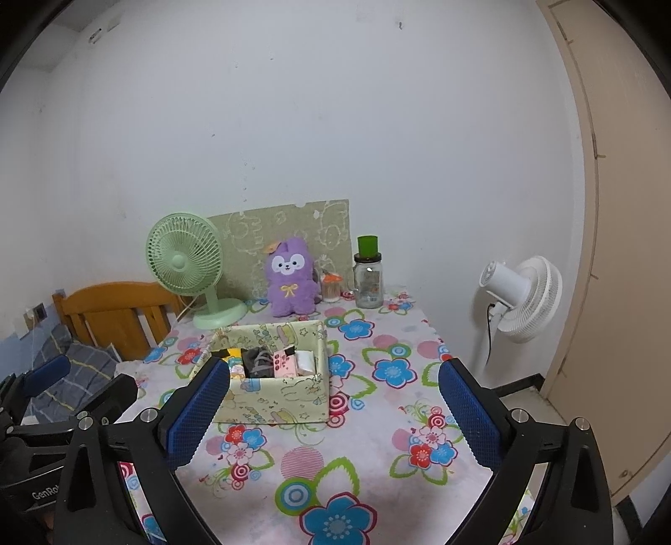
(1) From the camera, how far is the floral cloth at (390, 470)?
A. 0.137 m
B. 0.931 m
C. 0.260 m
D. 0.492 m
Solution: C
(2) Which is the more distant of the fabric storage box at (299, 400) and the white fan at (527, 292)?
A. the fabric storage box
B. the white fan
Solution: B
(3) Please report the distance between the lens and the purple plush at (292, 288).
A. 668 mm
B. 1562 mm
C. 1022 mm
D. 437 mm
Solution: A
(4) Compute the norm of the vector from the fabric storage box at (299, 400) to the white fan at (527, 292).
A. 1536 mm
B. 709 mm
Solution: B
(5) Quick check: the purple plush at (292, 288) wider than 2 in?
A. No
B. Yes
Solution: B
